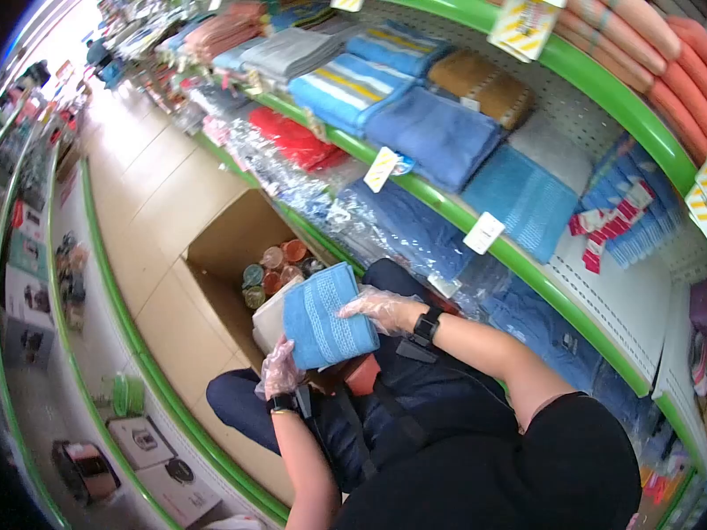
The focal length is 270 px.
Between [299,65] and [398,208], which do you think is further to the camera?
[398,208]

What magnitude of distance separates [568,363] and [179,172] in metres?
2.053

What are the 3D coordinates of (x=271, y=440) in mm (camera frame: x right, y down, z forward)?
(-183, 373, 478)

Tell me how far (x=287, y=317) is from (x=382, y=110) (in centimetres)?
42.1

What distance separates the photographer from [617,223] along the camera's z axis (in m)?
0.316

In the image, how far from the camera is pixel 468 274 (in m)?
0.621

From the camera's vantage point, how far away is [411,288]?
660mm

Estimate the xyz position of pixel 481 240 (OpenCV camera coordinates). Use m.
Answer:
(0.211, -0.040, 0.415)

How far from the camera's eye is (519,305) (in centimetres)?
58.3

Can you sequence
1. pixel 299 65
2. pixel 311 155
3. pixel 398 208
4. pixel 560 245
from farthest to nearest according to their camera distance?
pixel 311 155
pixel 398 208
pixel 299 65
pixel 560 245

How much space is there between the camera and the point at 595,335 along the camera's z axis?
0.340m

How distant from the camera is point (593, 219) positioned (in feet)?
1.183

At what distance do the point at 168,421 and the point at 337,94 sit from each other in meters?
1.284

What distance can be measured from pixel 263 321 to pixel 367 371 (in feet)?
1.075

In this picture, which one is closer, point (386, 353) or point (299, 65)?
point (299, 65)

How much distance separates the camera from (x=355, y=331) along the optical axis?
46.0cm

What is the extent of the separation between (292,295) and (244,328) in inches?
19.30

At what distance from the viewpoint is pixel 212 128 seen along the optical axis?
1.146m

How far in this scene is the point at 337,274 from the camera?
48.3cm

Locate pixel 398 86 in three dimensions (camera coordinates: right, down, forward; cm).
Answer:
(7.9, -33.4, 42.7)

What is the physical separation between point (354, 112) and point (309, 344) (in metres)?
0.416

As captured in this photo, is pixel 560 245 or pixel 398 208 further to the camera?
pixel 398 208

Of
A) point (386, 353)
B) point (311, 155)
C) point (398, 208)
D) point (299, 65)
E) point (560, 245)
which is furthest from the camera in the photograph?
point (311, 155)
